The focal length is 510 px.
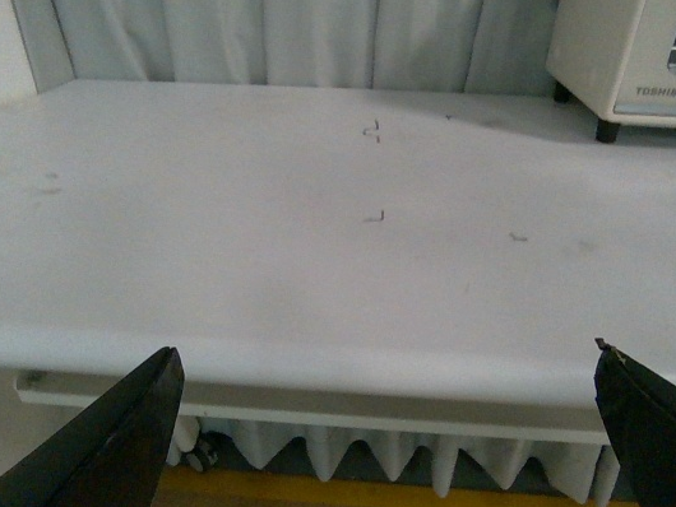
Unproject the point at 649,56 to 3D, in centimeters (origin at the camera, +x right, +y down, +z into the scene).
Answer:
(27.8, -17.6, 44.9)

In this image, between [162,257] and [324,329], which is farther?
[162,257]

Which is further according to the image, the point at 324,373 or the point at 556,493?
the point at 556,493

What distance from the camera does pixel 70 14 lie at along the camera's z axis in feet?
2.07

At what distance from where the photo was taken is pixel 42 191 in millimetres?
426

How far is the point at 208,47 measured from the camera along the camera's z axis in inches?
25.36

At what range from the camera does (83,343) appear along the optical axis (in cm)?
28.8

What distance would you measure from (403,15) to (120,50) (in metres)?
0.37

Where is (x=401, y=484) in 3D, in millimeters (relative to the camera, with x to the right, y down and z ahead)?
(118, 434, 960)

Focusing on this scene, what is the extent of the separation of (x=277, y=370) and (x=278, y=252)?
0.10 metres

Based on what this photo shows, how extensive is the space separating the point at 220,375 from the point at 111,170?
0.900 feet

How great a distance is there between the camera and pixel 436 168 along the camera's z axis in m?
0.48

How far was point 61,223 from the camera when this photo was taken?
38.3 cm

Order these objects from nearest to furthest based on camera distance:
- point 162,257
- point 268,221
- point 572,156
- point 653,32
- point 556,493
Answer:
point 162,257, point 268,221, point 653,32, point 572,156, point 556,493

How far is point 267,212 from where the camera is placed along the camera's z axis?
0.41m

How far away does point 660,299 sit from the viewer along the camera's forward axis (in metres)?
0.32

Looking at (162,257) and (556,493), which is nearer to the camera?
(162,257)

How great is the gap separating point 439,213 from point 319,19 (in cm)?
34.9

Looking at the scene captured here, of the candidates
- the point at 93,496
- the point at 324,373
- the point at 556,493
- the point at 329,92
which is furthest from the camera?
the point at 556,493

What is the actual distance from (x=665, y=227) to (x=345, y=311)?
0.887ft

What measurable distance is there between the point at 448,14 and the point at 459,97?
4.15 inches

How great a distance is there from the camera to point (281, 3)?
24.02 inches

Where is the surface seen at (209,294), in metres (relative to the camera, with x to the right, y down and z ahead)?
(-0.079, 0.026, 0.315)
